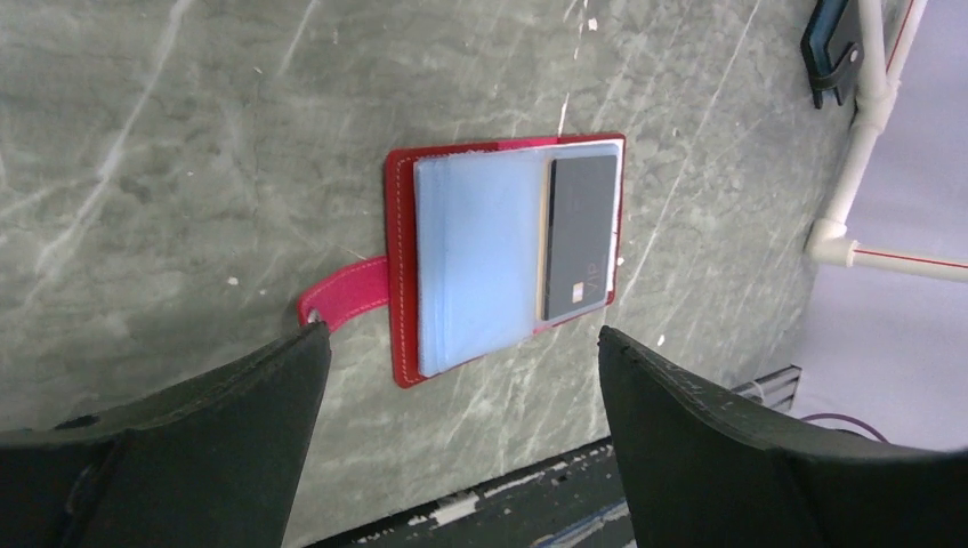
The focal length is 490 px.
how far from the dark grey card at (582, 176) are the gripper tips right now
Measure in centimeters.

14.2

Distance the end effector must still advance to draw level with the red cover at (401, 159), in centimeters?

7.3

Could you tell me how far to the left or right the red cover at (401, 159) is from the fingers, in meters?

0.026 to the left

